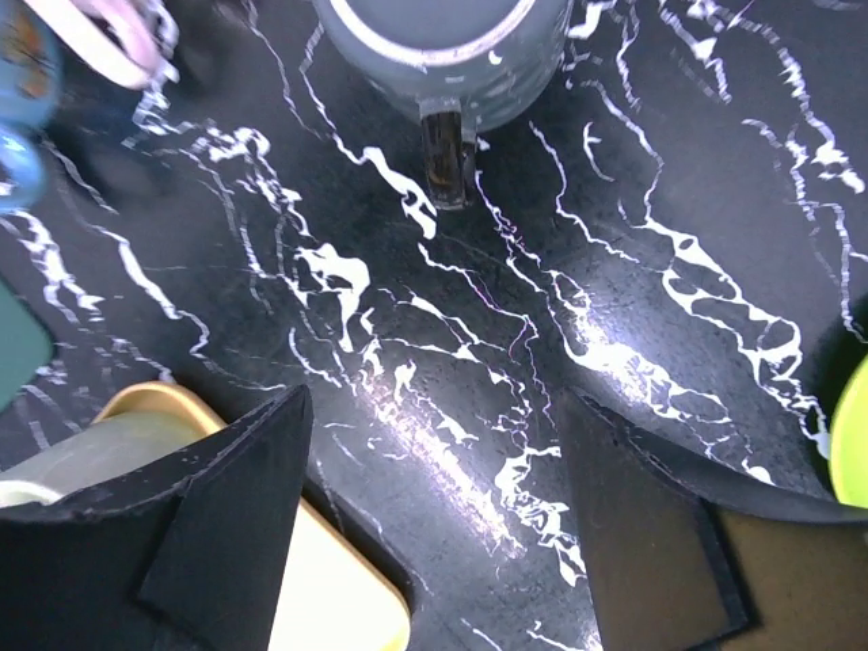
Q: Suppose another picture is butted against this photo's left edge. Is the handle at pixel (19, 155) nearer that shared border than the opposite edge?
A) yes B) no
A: A
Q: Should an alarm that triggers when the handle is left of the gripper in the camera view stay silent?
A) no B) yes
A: A
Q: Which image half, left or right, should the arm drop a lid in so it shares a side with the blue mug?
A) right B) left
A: B
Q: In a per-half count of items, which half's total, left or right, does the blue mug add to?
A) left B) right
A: A
